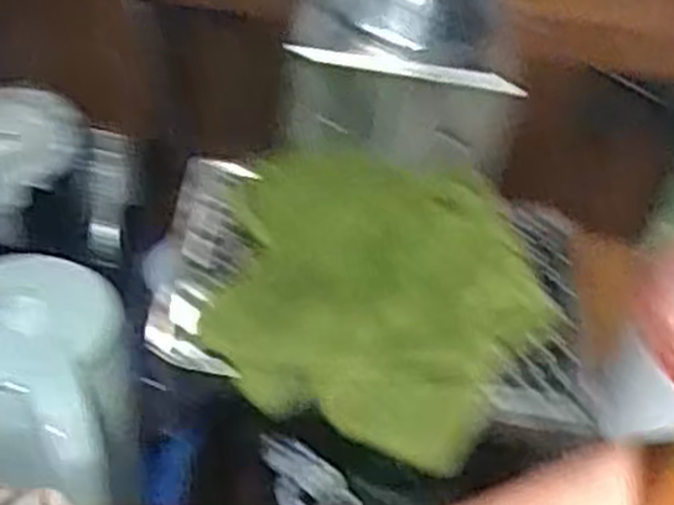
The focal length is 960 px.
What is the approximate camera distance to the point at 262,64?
2.365 ft

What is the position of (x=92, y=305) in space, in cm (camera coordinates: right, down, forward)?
(-18.3, 3.9, 70.8)

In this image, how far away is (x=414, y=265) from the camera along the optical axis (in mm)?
517

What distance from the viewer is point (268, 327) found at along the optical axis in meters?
0.486

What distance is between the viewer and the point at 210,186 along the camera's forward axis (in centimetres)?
59.2

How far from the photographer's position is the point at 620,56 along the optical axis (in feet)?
2.197

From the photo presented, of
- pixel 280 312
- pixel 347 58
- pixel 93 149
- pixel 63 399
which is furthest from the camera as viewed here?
pixel 93 149

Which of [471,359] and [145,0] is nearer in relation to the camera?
[471,359]

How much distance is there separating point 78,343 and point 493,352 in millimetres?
316

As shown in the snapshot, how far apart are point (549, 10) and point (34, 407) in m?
0.435

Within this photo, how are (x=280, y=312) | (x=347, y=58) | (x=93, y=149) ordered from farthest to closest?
(x=93, y=149) → (x=347, y=58) → (x=280, y=312)

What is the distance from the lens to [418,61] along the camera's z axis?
55.1 cm

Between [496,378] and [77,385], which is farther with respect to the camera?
[77,385]

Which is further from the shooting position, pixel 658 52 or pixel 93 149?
pixel 93 149

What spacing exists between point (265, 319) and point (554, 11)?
1.012 feet

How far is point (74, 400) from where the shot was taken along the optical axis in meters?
0.645

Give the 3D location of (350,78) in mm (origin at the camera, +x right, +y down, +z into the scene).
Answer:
(8, -103, 570)

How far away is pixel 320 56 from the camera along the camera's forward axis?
55.8 centimetres

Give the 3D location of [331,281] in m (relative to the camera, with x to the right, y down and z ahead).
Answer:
(-0.003, 0.015, 0.505)

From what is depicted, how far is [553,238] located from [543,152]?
373 millimetres

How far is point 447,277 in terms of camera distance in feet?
1.696

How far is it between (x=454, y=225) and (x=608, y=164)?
46.2 centimetres

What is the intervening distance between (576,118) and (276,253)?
46.5cm
